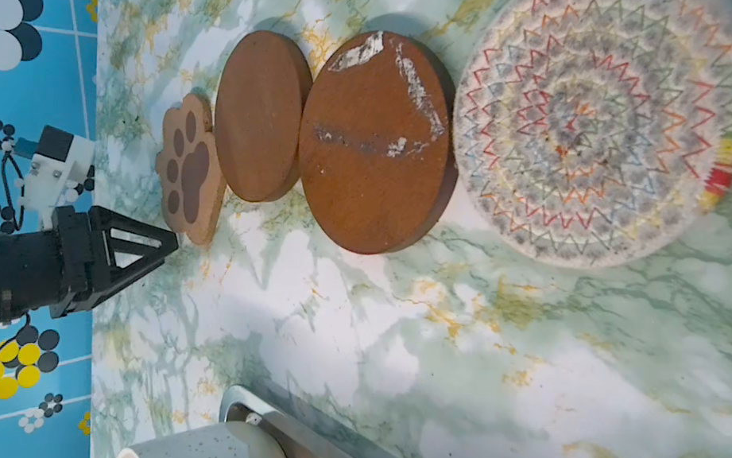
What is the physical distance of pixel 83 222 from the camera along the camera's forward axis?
0.389 meters

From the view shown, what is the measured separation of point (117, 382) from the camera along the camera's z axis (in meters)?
0.597

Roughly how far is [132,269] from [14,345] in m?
0.403

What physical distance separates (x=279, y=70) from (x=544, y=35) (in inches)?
6.60

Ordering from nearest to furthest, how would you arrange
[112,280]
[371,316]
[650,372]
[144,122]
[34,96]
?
[650,372]
[371,316]
[112,280]
[144,122]
[34,96]

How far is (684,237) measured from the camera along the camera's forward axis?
19.5cm

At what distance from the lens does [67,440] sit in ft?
2.418

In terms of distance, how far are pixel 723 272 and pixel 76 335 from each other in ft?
2.520

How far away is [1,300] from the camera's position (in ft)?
1.201

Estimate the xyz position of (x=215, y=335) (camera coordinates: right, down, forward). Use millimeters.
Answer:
(-123, 80, 425)

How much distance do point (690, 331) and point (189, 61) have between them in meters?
0.394

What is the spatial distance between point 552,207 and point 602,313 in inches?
1.58

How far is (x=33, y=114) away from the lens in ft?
2.143

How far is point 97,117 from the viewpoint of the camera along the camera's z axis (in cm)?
62.4

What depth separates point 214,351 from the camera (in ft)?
1.396

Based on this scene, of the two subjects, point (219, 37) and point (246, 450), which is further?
point (219, 37)

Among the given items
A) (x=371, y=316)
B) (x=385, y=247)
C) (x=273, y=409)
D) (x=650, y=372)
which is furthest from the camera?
(x=273, y=409)

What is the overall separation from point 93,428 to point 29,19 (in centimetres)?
51.3

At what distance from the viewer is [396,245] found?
269 millimetres

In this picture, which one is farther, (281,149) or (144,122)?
(144,122)

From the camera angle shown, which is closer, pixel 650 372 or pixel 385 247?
pixel 650 372

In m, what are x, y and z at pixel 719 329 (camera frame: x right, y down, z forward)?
(0.110, 0.029, 0.190)

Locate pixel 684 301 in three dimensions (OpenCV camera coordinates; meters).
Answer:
(0.103, 0.022, 0.196)
